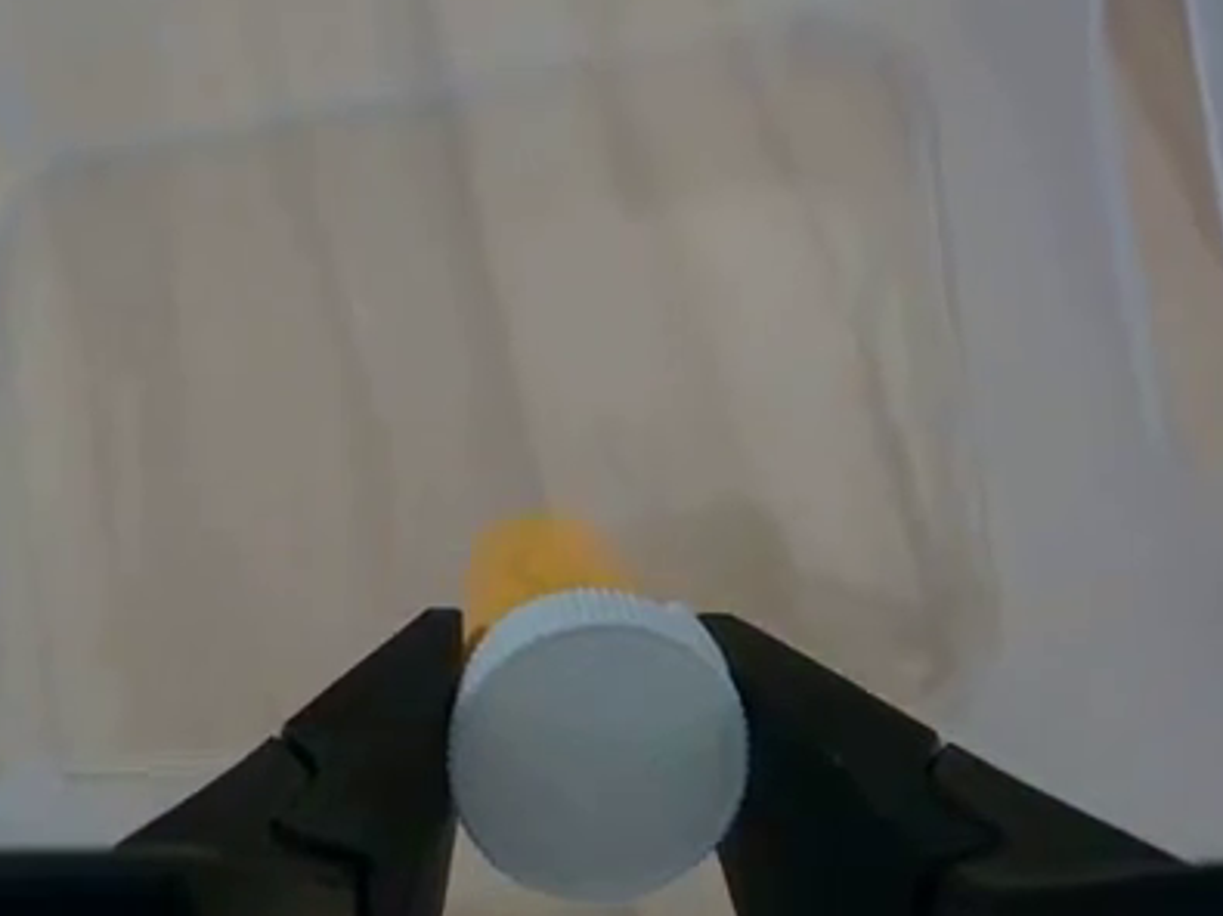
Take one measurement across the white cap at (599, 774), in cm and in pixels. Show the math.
True size ~ 2.7 cm
Opposite edges: (599, 592), (599, 902)
Apparent size = 902 - 592 = 310 px
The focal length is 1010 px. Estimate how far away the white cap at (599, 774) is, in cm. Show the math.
Depth = focal length * true size / apparent size = 1010 * 2.7 / 310 = 8.8 cm
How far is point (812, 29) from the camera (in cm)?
17.1
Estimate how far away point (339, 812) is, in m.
0.064
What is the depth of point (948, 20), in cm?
16.6
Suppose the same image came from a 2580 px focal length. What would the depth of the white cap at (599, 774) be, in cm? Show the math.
Depth = focal length * true size / apparent size = 2580 * 2.7 / 310 = 22.5 cm
